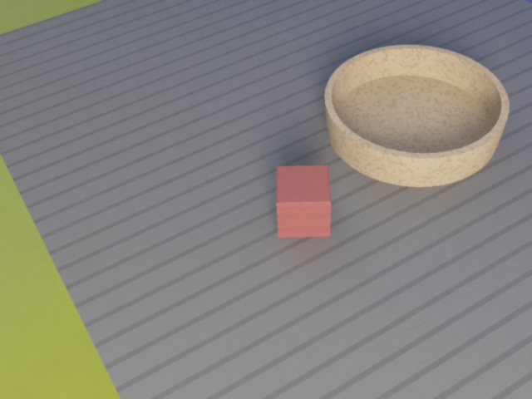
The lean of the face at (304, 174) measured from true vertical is 90°.
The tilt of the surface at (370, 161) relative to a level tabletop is 86°.
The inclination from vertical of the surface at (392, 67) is 4°.
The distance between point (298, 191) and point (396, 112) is 12 cm.
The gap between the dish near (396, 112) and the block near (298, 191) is 3 cm.
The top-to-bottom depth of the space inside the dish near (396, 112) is 2 cm.
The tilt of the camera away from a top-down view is 43°.
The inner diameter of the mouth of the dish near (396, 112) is 10 cm.
